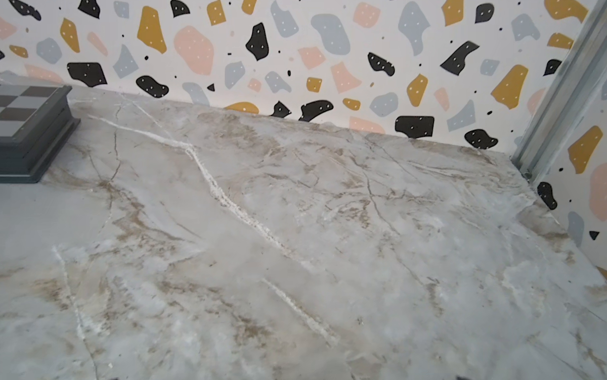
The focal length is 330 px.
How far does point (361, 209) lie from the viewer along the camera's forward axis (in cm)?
32.9

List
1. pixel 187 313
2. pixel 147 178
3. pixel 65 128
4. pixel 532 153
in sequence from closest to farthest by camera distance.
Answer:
pixel 187 313 → pixel 147 178 → pixel 65 128 → pixel 532 153

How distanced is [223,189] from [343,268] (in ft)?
0.45

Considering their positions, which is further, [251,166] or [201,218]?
[251,166]

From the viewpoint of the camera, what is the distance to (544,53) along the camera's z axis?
446 millimetres

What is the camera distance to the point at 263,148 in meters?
0.40

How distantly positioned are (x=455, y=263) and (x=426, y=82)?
272 mm

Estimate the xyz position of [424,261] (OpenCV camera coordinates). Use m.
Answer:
(0.102, 0.057, 0.284)

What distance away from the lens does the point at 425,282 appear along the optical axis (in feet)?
0.87

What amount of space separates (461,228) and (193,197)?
0.26 metres

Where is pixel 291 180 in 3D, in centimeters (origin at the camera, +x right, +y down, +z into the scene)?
(-1.4, -0.8, 35.1)

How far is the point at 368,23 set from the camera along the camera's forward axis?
441 millimetres

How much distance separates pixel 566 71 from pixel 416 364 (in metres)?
0.42

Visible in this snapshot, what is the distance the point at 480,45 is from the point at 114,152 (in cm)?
45.7

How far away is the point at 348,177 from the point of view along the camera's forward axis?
371 mm

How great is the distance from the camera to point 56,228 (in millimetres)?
251

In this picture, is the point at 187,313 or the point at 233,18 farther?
the point at 233,18

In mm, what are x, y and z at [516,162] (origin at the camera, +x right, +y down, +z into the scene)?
(309, -36, 505)

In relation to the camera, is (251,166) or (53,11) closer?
(251,166)

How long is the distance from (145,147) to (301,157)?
0.17m

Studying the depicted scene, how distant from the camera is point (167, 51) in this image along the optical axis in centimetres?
47.5

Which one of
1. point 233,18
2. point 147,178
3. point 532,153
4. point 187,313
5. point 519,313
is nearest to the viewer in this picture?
point 187,313

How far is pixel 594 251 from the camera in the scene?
39.6 cm
